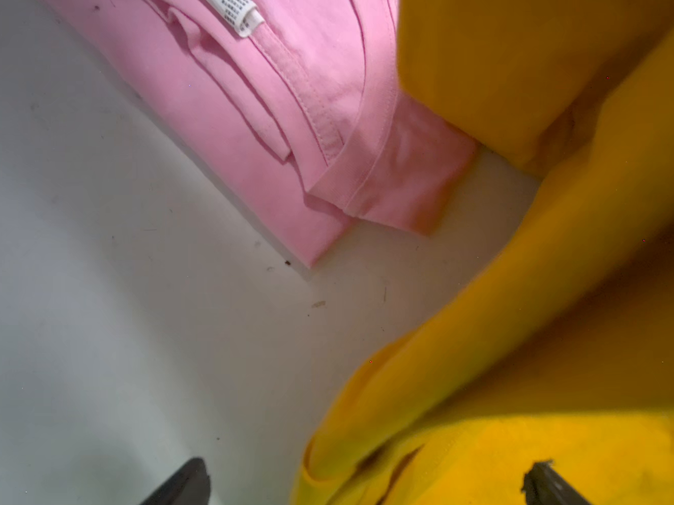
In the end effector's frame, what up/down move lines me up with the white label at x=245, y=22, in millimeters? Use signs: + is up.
119
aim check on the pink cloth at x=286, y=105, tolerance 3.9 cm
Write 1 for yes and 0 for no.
0
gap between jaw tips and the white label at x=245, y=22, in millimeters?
196
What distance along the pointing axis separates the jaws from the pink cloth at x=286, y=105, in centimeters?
12.6
